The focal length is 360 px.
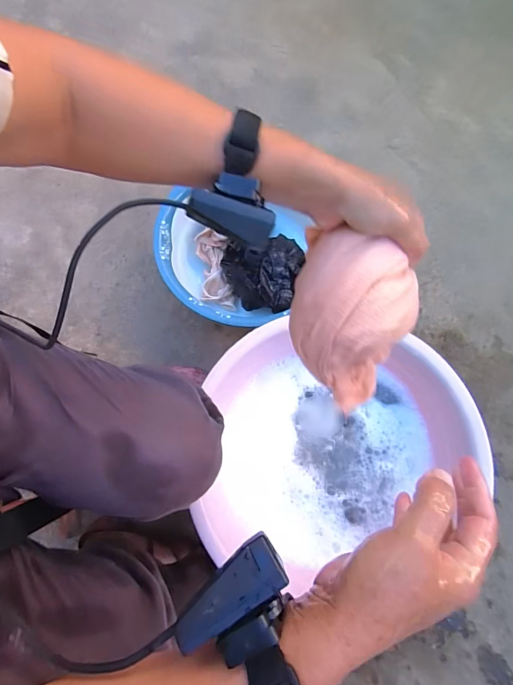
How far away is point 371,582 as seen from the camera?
0.674 feet

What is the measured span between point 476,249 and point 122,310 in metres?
0.840

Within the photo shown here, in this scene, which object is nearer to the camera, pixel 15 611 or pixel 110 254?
pixel 15 611

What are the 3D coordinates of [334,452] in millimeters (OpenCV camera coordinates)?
(142, 200, 656)

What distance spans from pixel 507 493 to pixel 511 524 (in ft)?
0.177

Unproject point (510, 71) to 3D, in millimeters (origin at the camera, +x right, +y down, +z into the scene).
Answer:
(711, -756, 1012)

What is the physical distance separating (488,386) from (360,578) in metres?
0.704

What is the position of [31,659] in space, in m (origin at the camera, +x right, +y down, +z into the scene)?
(-0.163, 0.230, 0.262)

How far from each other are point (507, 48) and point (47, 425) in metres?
1.474

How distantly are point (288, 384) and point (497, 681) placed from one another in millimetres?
614

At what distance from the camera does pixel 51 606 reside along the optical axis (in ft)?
0.978

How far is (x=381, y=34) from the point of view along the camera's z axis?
44.68 inches

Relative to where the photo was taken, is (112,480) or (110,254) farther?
(110,254)

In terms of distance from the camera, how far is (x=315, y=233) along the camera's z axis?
369mm

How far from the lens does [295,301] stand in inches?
14.27

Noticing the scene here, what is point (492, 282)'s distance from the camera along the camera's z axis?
830 millimetres

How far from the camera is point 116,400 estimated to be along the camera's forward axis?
1.071 feet

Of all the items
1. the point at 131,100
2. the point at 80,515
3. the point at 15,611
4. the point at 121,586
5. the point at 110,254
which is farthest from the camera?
the point at 110,254

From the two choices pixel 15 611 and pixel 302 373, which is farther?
pixel 302 373

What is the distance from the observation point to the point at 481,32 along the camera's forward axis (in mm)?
1093

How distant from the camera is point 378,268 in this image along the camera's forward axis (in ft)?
1.028

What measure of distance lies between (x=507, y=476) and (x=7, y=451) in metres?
0.823

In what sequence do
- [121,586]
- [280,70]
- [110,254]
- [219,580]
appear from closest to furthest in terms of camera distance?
[219,580], [121,586], [110,254], [280,70]
